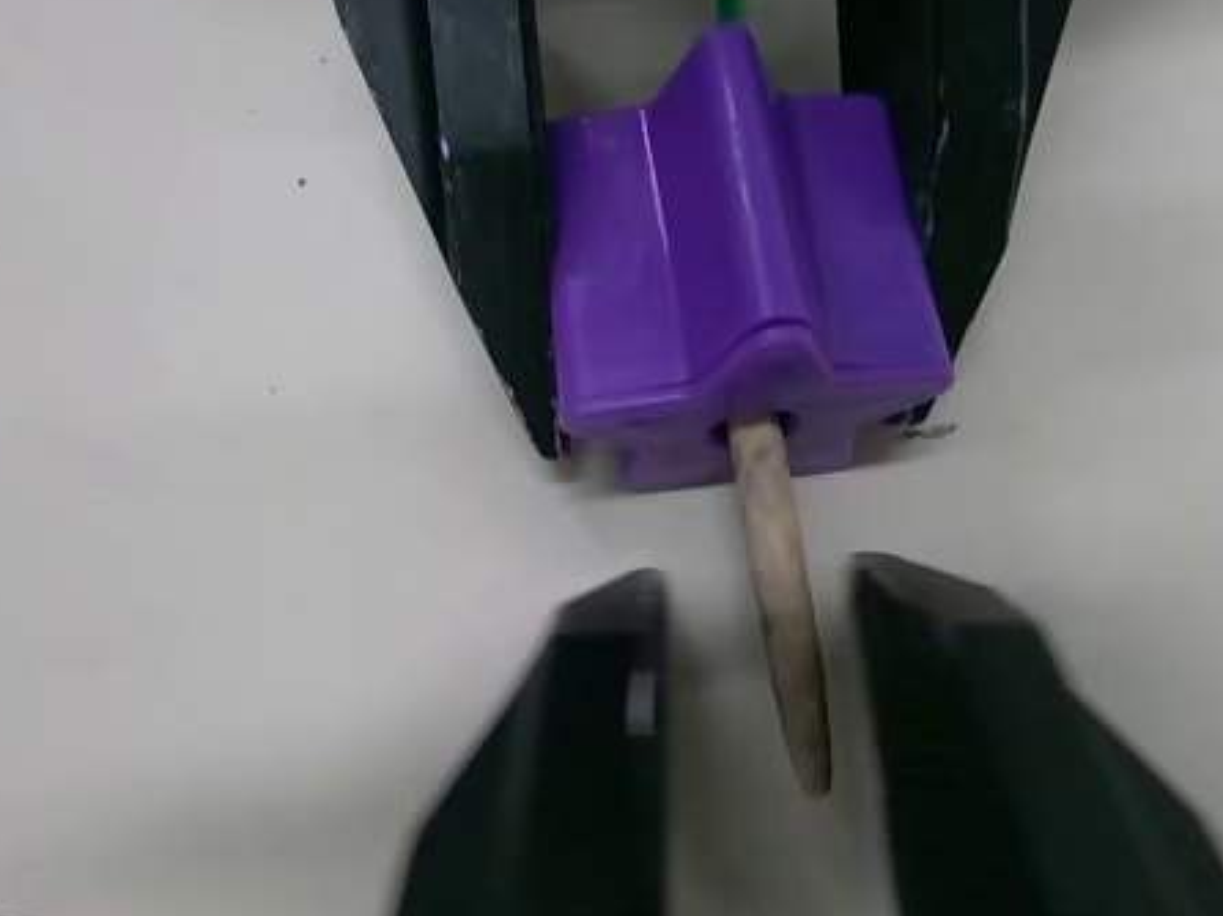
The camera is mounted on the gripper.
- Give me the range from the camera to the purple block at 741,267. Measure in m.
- Approximately 0.085 m
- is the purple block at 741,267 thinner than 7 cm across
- Yes
